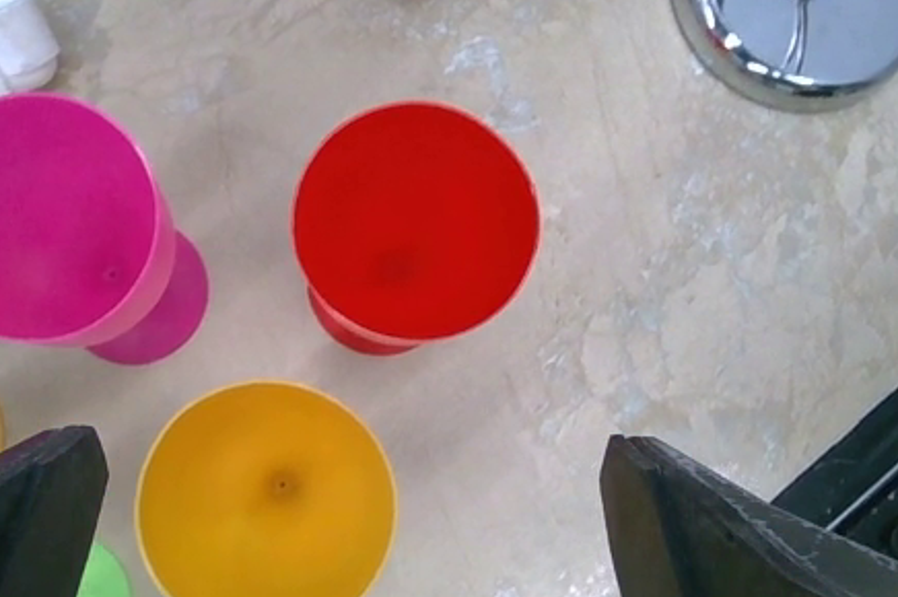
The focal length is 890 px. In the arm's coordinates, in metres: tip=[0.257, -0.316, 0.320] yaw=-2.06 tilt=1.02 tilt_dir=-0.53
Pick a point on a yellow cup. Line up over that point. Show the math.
Yellow cup: at (264, 503)
Spot straight below the gripper: (340, 457)
Offset right in the image ~ -0.032 m
Offset up in the image ~ -0.019 m
Image right, in the arm's axes = (cos(yaw), sin(yaw)) = (cos(-2.06), sin(-2.06)) = (-0.470, -0.883)
Image up, in the arm's axes = (-sin(yaw), cos(yaw)) = (0.883, -0.470)
Move = offset right * image right + offset up * image up = -0.032 * (-0.470, -0.883) + (-0.019) * (0.883, -0.470) = (-0.002, 0.037) m
New position = tip + move = (0.257, -0.316) + (-0.002, 0.037) = (0.255, -0.279) m
Distance to move = sqrt((-0.002)**2 + 0.037**2) = 0.037 m
Lined up already (within 0.02 m)? 0.037 >= 0.02, so no
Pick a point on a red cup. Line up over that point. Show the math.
Red cup: at (417, 215)
Spot straight below the gripper: (340, 457)
Offset right in the image ~ 0.029 m
Offset up in the image ~ 0.092 m
Image right, in the arm's axes = (cos(yaw), sin(yaw)) = (cos(-2.06), sin(-2.06)) = (-0.470, -0.883)
Image up, in the arm's axes = (-sin(yaw), cos(yaw)) = (0.883, -0.470)
Move = offset right * image right + offset up * image up = 0.029 * (-0.470, -0.883) + 0.092 * (0.883, -0.470) = (0.068, -0.069) m
New position = tip + move = (0.257, -0.316) + (0.068, -0.069) = (0.325, -0.385) m
Distance to move = sqrt(0.068**2 + (-0.069)**2) = 0.097 m
Lined up already (within 0.02 m)? 0.097 >= 0.02, so no
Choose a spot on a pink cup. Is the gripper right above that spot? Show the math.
Pink cup: at (52, 256)
Spot straight below the gripper: (340, 457)
Offset right in the image ~ -0.121 m
Offset up in the image ~ 0.082 m
Image right, in the arm's axes = (cos(yaw), sin(yaw)) = (cos(-2.06), sin(-2.06)) = (-0.470, -0.883)
Image up, in the arm's axes = (-sin(yaw), cos(yaw)) = (0.883, -0.470)
Move = offset right * image right + offset up * image up = -0.121 * (-0.470, -0.883) + 0.082 * (0.883, -0.470) = (0.129, 0.068) m
New position = tip + move = (0.257, -0.316) + (0.129, 0.068) = (0.386, -0.248) m
Distance to move = sqrt(0.129**2 + 0.068**2) = 0.146 m
Lined up (within 0.02 m)? 0.146 >= 0.02, so no
